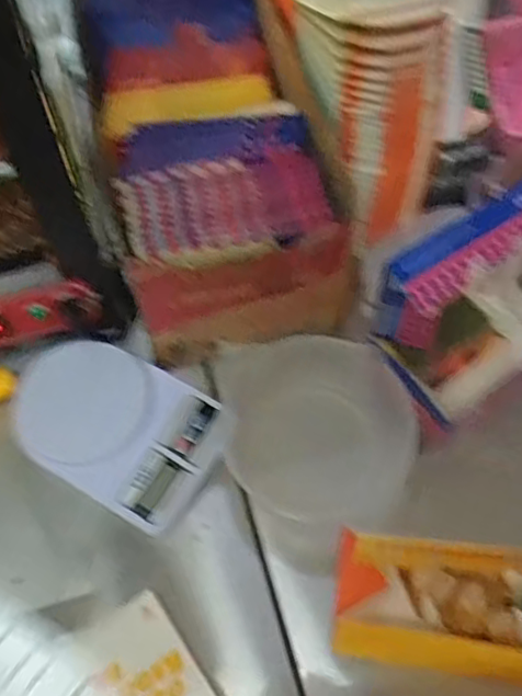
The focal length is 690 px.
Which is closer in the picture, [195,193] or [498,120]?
[195,193]

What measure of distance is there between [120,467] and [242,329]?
0.558 ft

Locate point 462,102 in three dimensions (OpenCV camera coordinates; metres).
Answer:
(0.208, -0.253, 0.727)

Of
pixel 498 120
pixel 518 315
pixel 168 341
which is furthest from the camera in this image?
pixel 498 120

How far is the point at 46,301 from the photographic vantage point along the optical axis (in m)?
0.63

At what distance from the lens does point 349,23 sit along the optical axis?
57.3 cm

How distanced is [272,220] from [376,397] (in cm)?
20.8

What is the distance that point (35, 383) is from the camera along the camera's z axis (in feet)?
2.07

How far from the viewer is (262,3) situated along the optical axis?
70.3cm

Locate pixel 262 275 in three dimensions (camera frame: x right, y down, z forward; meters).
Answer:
(0.001, -0.059, 0.571)

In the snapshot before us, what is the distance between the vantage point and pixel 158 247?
0.54 meters

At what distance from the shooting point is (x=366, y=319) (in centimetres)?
74.8

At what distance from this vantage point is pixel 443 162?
75.3 centimetres

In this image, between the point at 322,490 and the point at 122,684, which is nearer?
the point at 122,684

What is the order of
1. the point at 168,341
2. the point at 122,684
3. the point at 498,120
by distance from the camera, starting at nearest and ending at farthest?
the point at 122,684 < the point at 168,341 < the point at 498,120

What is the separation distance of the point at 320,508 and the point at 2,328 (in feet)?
1.12

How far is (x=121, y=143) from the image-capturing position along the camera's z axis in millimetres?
621

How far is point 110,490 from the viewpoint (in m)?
0.61

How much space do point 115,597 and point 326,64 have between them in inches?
19.90

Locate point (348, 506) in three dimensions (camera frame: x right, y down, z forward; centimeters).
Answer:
(7.9, 14.5, 62.1)

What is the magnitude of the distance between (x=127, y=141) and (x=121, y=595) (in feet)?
1.33

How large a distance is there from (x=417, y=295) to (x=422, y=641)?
271mm

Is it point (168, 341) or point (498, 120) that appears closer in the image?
point (168, 341)
